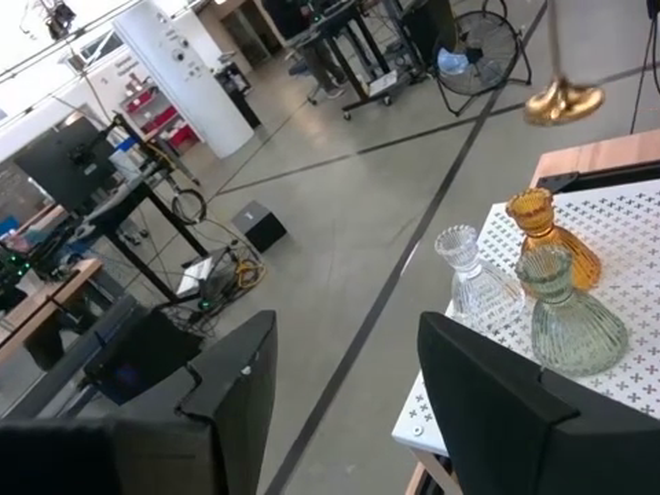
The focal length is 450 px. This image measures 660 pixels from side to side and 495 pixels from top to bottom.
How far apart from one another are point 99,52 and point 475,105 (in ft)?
14.412

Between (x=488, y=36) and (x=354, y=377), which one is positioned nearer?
(x=354, y=377)

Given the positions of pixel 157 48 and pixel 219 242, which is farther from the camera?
pixel 157 48

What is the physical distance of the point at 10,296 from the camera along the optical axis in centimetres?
264.5

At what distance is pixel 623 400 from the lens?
31.8 cm

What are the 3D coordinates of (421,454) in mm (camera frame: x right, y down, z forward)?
(85, 195, 419)

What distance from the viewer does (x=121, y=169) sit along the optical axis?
2939mm

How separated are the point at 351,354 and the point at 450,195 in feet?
3.611

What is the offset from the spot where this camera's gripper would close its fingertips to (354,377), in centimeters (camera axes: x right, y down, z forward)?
(9.6, 53.9, 180.6)

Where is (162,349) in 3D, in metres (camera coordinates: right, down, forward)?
(-0.939, 0.575, 2.442)

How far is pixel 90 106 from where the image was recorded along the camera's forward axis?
5.138 metres

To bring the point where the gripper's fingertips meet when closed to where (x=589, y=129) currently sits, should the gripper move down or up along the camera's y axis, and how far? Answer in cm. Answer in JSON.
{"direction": "up", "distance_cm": 61.0}

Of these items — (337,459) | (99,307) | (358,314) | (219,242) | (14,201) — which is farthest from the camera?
(14,201)

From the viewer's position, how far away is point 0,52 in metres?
4.503

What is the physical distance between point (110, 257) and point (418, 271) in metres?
2.759

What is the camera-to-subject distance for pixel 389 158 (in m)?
3.373

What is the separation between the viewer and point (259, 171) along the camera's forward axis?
505.7 centimetres

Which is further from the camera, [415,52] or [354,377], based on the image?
[415,52]

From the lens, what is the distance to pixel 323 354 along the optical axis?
7.000ft

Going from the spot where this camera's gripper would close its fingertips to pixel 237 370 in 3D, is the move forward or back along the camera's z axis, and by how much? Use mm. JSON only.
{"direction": "back", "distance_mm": 37}

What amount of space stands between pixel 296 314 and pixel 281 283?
40.7 cm

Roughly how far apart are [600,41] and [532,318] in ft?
10.605

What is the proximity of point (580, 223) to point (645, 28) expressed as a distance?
302.8cm

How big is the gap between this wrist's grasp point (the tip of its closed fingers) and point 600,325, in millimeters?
305

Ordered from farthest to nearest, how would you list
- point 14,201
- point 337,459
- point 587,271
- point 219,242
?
point 14,201, point 219,242, point 337,459, point 587,271

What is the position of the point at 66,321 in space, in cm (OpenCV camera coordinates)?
(-157.8, 44.1, 257.1)

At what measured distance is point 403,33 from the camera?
3918 millimetres
